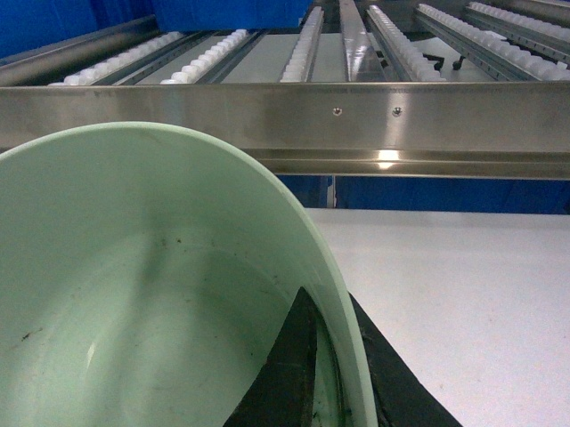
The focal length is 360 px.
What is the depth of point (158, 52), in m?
0.680
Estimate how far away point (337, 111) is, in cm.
34.1
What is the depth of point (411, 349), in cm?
33.1
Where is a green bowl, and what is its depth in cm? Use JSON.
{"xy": [158, 253], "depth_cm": 11.9}
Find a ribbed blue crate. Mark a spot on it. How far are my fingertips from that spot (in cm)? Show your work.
Where the fingertips would meet: at (324, 300), depth: about 10.1 cm
Ribbed blue crate: at (176, 15), depth: about 77.5 cm
Forward = object depth - fingertip depth = 77.5 - 10.1 = 67.4 cm
Right of the fingertips: about -26.4 cm
Down from the fingertips: about -47.2 cm
Straight-line distance = sqrt(forward^2 + right^2 + down^2) = sqrt(67.4^2 + (-26.4)^2 + (-47.2)^2) = 86.4 cm
